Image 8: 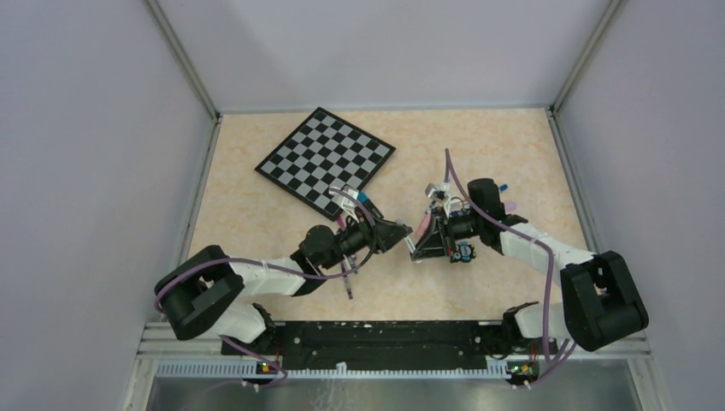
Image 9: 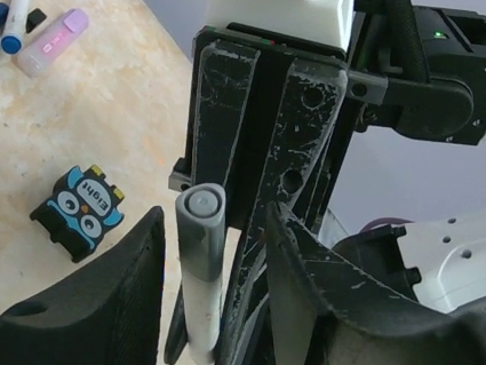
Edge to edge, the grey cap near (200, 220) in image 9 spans 1 centimeter.
